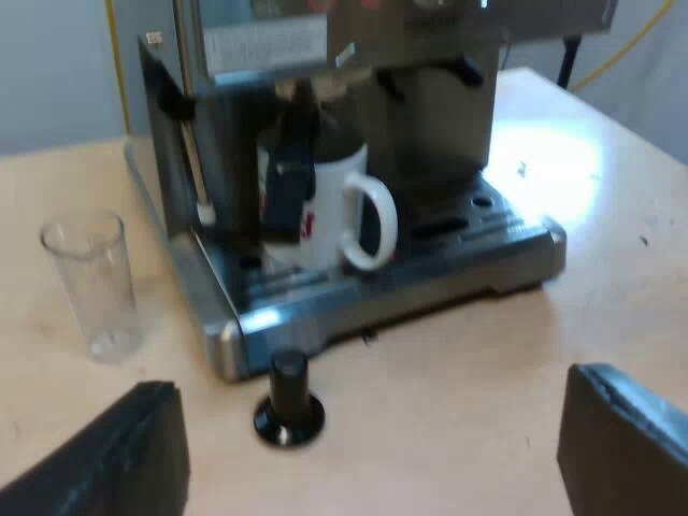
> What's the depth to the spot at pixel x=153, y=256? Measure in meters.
In camera coordinates, the spot at pixel x=153, y=256 has a depth of 0.592 meters.
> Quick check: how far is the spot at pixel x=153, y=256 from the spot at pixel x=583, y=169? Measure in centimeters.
The vector from the spot at pixel x=153, y=256 to the spot at pixel x=583, y=169 has a length of 48.7 centimeters.
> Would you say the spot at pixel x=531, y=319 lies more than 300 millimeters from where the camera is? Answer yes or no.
Yes
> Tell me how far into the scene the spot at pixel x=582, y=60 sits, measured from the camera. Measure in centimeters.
Relative to the camera, the spot at pixel x=582, y=60 sits at a depth of 157.1 centimeters.
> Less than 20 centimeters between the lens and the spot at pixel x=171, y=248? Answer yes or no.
No
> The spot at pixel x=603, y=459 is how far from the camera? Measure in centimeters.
From the viewpoint of this photo, the spot at pixel x=603, y=459 is 10.3 centimeters away.
